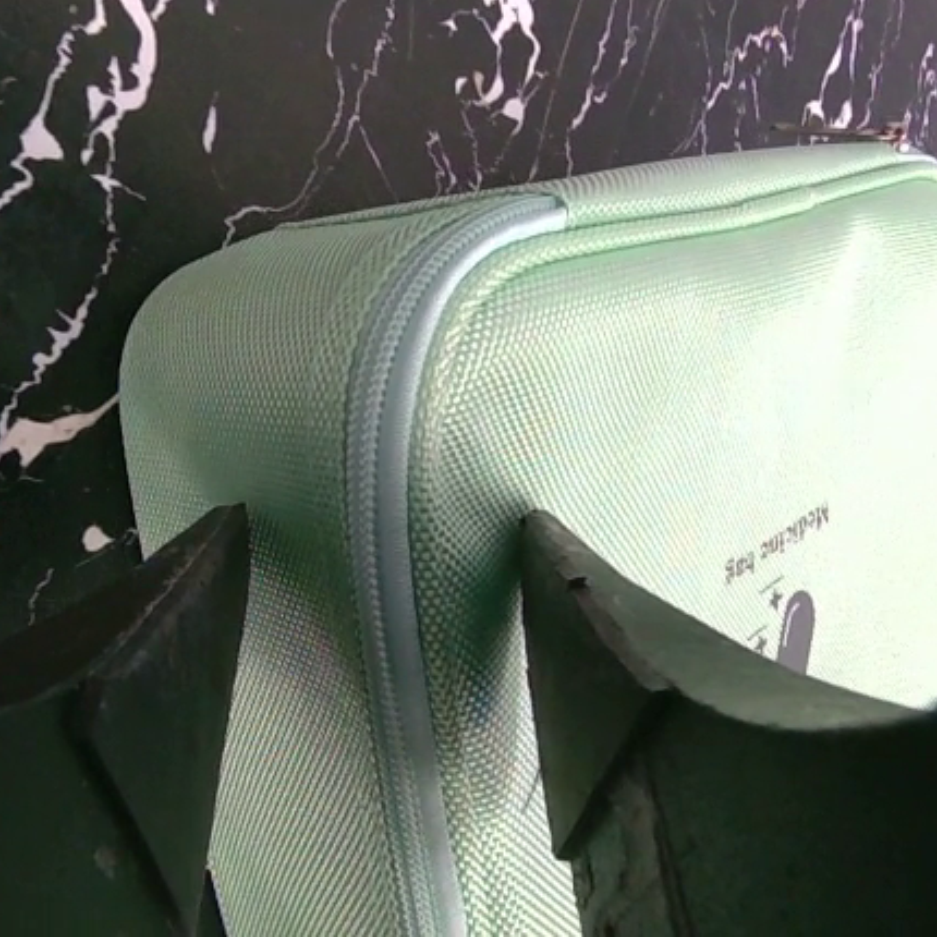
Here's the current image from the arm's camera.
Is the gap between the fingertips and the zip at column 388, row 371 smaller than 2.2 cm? nope
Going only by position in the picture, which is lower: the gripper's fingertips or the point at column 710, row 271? the gripper's fingertips
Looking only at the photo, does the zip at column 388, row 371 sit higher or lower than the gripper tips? higher
